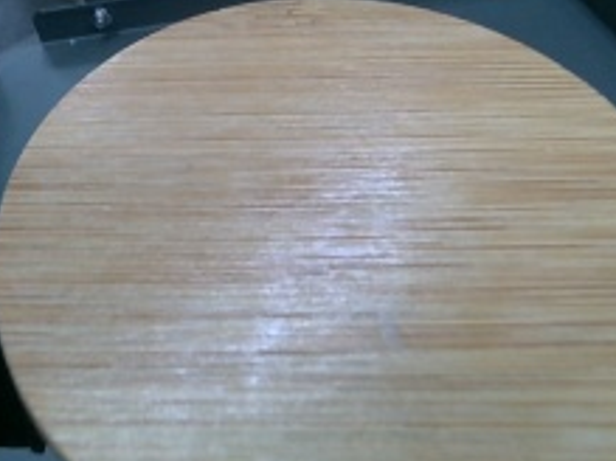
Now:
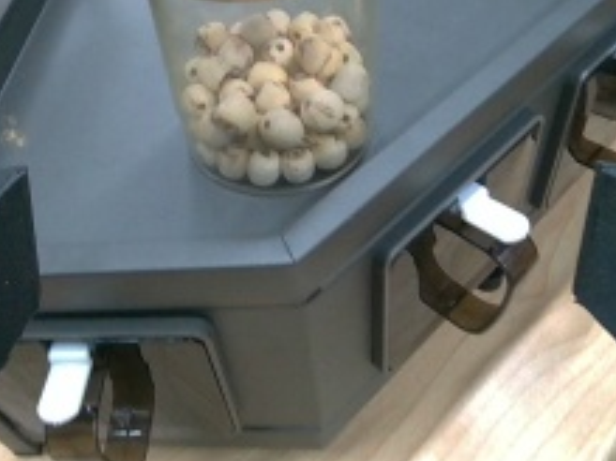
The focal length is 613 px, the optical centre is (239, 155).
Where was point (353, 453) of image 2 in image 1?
out of view
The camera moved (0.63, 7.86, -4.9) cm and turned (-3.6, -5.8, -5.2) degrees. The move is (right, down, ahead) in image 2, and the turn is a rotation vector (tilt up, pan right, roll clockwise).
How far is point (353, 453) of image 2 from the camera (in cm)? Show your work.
Match in image 1: out of view, so can't triangulate
Depth ≈ 24.6 cm
